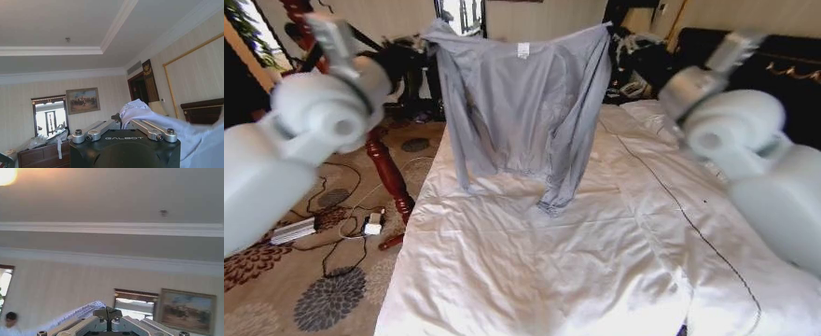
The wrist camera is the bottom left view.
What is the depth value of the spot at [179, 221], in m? 2.721 meters.
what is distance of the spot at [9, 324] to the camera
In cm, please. 385.8 centimeters.
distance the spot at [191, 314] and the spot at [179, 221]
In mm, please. 1520 millimeters.
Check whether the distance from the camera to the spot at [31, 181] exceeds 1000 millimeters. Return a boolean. True
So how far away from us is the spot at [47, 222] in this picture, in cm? 336.1 centimeters.
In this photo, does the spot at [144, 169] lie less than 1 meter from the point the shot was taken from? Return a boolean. False
